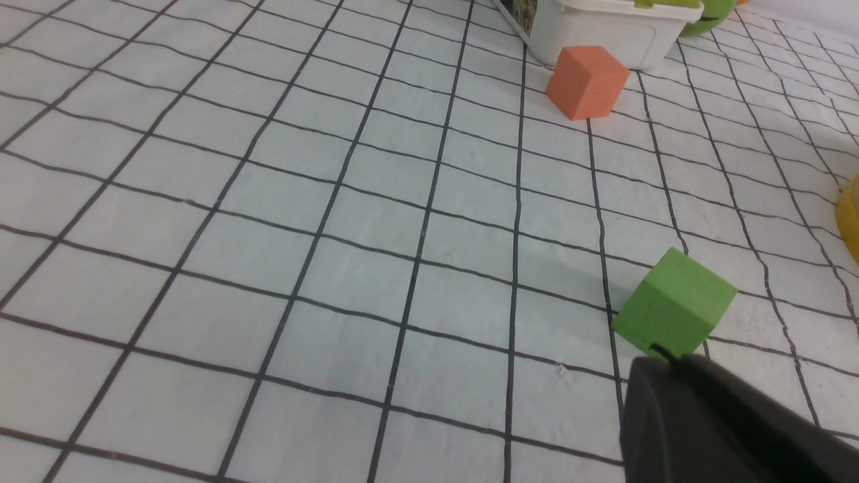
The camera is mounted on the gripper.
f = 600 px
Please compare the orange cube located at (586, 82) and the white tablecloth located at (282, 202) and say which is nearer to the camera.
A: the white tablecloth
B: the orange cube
A
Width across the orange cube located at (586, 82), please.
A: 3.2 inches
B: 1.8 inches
B
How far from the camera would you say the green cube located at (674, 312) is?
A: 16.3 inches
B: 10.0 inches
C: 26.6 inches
B
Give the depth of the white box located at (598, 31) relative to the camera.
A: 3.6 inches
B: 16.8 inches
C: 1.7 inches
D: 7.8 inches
B
